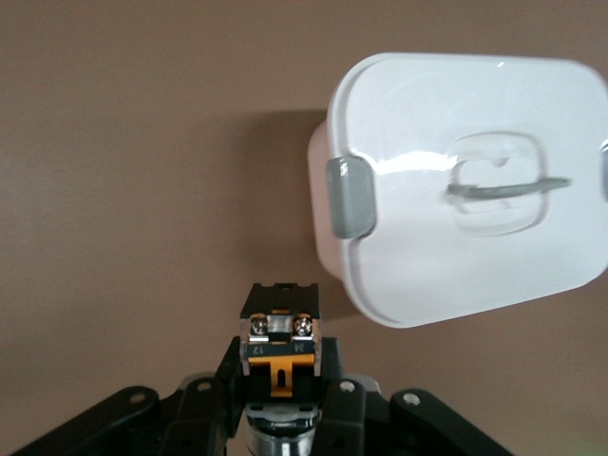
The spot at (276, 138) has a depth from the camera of 43 cm.
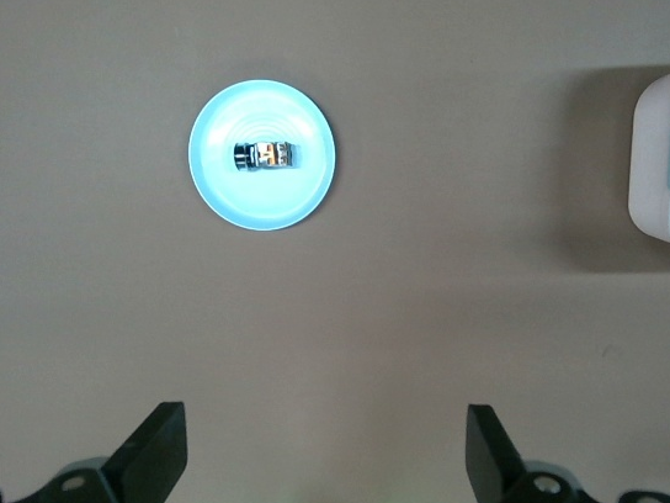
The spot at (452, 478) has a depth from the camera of 68 cm.
